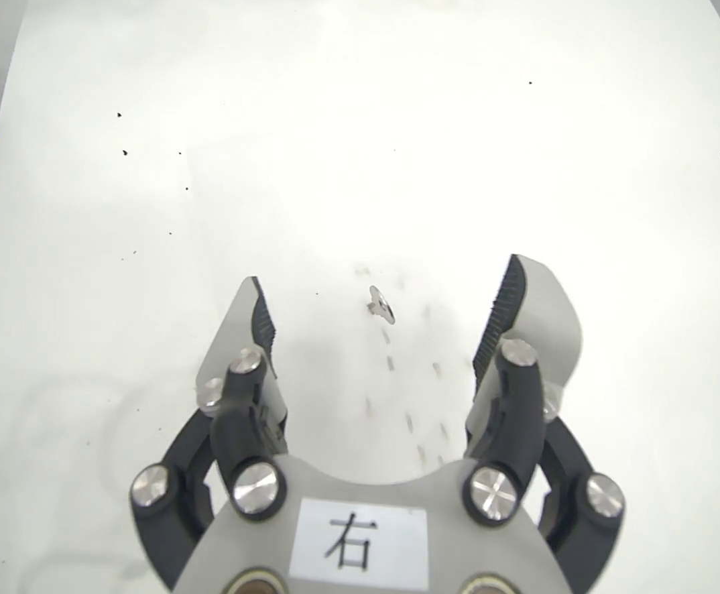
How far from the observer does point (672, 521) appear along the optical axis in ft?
0.559

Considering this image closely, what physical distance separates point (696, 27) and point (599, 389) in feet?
1.093

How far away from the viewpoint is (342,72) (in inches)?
7.67

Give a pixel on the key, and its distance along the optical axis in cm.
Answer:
(383, 306), 17.3 cm

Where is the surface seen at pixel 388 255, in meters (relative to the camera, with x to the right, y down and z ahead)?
(0.017, -0.024, 0.178)

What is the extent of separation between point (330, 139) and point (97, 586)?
0.264 metres

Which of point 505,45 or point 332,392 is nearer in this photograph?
point 332,392

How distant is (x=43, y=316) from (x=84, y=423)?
0.206 ft

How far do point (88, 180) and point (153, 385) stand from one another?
0.418ft

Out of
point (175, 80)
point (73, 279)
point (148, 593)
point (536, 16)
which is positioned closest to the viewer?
point (148, 593)

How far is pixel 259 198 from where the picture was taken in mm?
179

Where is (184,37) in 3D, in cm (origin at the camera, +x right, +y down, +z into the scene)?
(-11.9, -17.5, 19.4)

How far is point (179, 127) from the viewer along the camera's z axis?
0.603ft

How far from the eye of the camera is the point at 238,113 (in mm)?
187

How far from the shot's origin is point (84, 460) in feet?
0.507

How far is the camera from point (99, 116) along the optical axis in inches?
7.19

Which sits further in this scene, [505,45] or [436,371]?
[505,45]

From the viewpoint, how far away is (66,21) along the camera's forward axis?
19.3 cm
